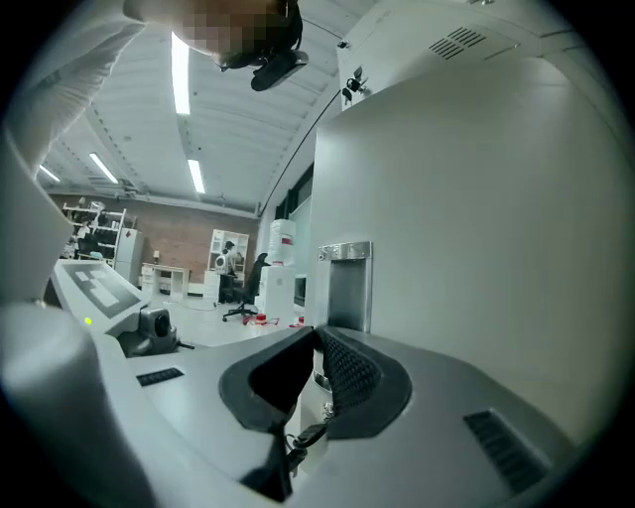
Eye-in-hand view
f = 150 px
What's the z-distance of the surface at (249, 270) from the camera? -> about 396.2 centimeters
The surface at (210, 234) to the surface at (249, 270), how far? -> about 146.8 centimeters
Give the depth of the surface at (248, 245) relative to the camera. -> about 403.2 centimeters
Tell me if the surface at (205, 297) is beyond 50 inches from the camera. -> yes
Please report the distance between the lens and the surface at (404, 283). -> about 8.8 centimeters
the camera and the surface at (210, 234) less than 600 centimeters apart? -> yes
